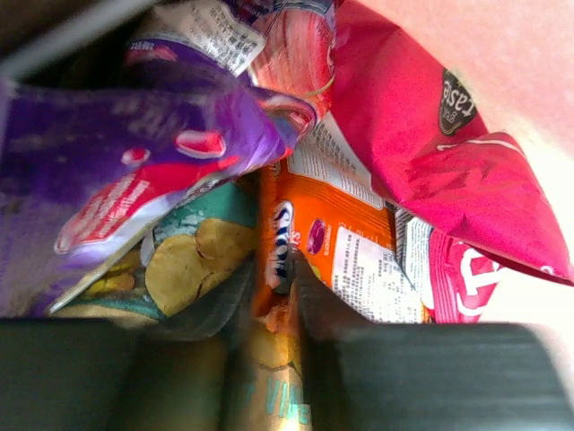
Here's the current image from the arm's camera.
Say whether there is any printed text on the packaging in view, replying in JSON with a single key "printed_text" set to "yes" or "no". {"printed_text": "yes"}
What depth would a depth sensor at the camera report for the surface at column 376, row 159? Answer in mm. Tell me briefly. Close to 147 millimetres.
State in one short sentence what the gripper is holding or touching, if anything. The gripper's fingers seem to be at or around the snack packets, but it isn't clear that they have gripped one.
Tell me which of the spot at column 135, row 171 and the spot at column 341, row 247 is more distant from the lens. Answer in a sentence. My answer is the spot at column 341, row 247.
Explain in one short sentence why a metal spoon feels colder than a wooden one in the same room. Metal conducts heat away from your hand faster than wood does, so it feels colder.
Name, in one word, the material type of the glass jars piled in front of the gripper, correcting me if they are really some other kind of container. Packets
What's the depth of the surface at column 286, row 25 in this frame? Answer in mm. Tell me briefly. About 115 millimetres from the camera.
